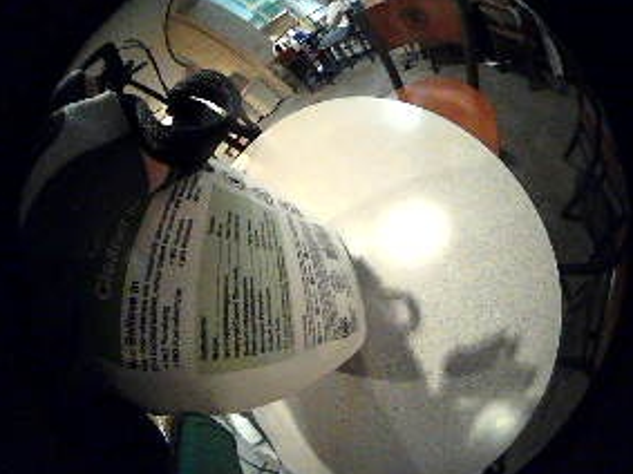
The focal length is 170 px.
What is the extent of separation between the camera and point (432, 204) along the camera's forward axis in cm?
8.7

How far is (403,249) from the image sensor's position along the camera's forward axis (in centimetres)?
9.1

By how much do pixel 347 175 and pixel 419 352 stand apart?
0.445ft

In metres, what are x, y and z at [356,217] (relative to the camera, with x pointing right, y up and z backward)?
(0.029, 0.014, -0.119)

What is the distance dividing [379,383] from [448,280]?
0.07 m

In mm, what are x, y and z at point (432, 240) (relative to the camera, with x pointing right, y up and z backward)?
(65, -2, -82)

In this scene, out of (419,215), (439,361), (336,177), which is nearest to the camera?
(439,361)

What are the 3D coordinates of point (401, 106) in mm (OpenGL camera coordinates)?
(77, 121, -118)

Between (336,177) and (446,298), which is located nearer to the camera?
(446,298)

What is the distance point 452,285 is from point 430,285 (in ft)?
0.04

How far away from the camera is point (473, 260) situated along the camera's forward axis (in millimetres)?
65

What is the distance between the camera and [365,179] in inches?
4.87

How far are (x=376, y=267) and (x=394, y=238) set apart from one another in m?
0.02

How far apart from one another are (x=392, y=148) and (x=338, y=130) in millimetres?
75

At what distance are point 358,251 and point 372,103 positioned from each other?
0.16 m

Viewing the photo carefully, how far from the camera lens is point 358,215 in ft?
0.39

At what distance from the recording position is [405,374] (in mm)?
67

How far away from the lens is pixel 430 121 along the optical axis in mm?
97

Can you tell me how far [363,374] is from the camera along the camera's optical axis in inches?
3.16

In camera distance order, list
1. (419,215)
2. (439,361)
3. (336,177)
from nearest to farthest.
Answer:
(439,361) < (419,215) < (336,177)

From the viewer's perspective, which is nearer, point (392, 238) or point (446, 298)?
point (446, 298)

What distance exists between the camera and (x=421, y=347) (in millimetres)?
68
